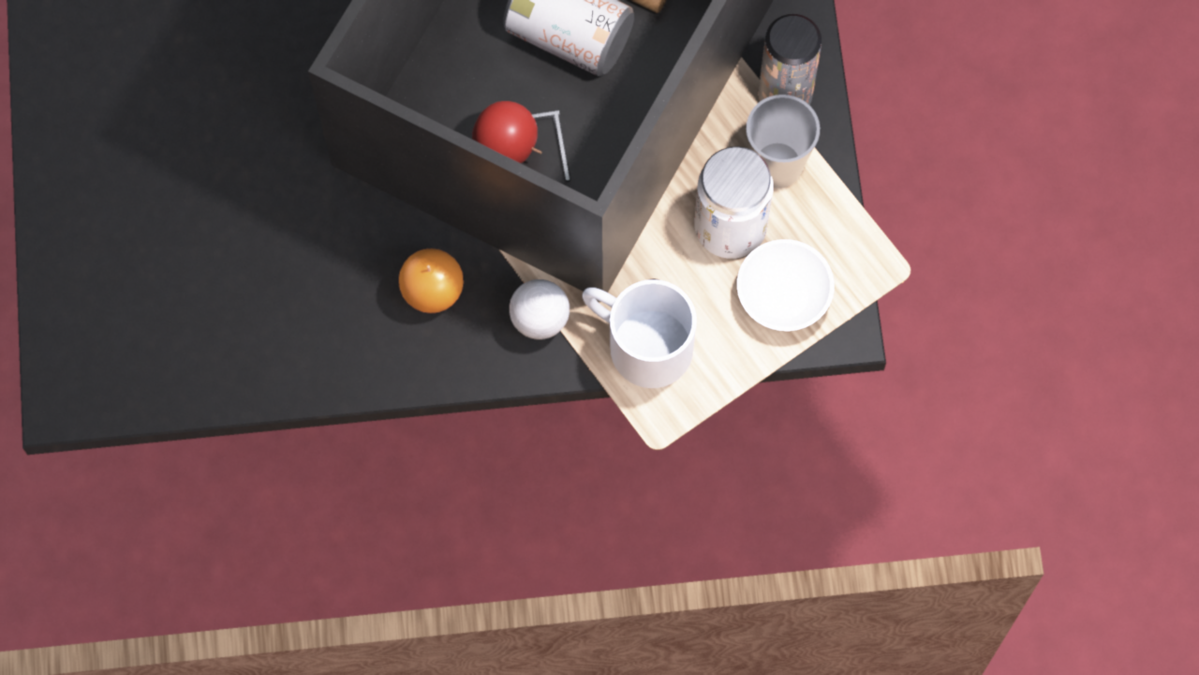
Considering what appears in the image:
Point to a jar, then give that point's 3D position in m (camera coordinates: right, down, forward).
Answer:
(732,202), at (0.123, -0.124, 2.529)

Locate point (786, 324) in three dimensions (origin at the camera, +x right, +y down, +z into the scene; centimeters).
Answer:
(17.8, -1.2, 260.8)

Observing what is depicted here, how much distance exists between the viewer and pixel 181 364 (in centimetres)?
261.3

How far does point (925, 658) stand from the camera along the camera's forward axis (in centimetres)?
219.6

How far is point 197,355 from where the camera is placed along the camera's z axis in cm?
261.6

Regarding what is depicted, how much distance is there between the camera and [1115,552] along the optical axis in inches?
128.32

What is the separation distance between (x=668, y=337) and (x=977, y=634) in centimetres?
58.3

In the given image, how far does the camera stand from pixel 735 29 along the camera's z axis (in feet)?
8.555

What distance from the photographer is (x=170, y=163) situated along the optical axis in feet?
8.794

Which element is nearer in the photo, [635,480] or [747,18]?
[747,18]

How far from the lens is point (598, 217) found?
242.8cm

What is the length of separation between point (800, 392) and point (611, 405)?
23.0cm

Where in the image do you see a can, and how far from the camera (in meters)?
(790, 58), 2.564 meters

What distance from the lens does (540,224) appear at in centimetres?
252.0

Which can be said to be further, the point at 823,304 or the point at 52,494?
the point at 52,494

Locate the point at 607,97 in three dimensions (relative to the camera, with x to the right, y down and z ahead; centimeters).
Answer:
(0.8, -23.6, 269.5)

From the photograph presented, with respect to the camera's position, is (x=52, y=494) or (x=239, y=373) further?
(x=52, y=494)

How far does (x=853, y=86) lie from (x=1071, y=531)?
626 millimetres

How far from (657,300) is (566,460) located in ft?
2.415
